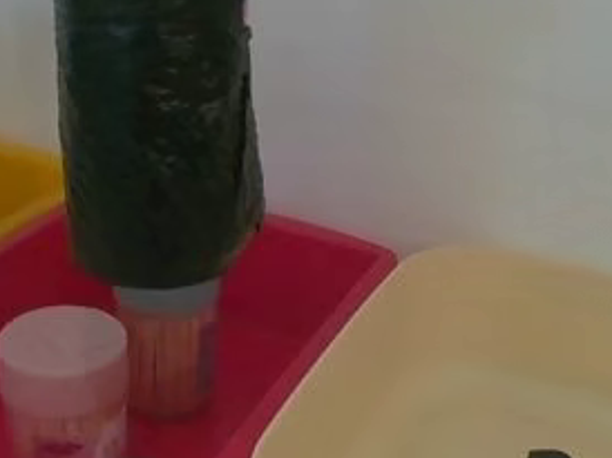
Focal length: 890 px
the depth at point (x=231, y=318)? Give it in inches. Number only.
19.8

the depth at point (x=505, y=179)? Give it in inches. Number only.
17.6

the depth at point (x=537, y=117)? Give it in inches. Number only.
16.9

